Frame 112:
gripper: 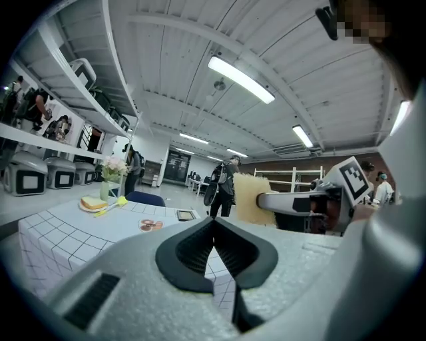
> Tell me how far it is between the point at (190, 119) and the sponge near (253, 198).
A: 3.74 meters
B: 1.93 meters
A: 3.74 meters
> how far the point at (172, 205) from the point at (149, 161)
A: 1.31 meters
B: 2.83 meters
B: 2.83 meters
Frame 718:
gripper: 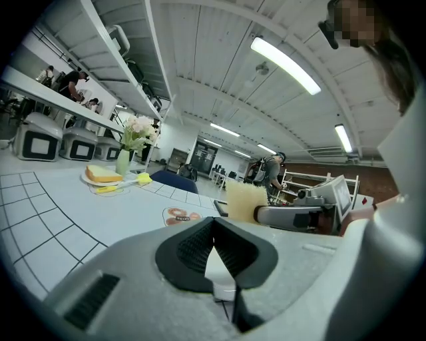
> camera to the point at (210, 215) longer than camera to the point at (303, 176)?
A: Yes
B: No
B: No
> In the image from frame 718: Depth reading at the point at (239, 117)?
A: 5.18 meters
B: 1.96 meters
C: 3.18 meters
C: 3.18 meters
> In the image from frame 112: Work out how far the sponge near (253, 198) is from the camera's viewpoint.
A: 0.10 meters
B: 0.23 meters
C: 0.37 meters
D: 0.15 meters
D: 0.15 meters
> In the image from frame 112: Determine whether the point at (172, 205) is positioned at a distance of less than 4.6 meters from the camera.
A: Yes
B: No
A: Yes
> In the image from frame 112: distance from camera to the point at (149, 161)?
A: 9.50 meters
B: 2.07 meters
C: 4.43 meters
C: 4.43 meters
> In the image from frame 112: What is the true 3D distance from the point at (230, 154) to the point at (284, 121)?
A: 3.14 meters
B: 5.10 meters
A: 3.14 meters
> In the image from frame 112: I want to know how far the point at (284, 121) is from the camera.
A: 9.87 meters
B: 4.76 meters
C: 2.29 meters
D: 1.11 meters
C: 2.29 meters
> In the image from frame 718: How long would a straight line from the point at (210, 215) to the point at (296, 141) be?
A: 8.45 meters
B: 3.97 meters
B: 3.97 meters
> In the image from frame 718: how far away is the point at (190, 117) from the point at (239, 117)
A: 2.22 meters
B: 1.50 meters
A: 2.22 meters
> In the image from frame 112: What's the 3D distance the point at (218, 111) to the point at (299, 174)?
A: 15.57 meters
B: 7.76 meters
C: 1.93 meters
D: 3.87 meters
D: 3.87 meters
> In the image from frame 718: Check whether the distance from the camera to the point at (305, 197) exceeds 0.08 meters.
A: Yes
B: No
A: Yes
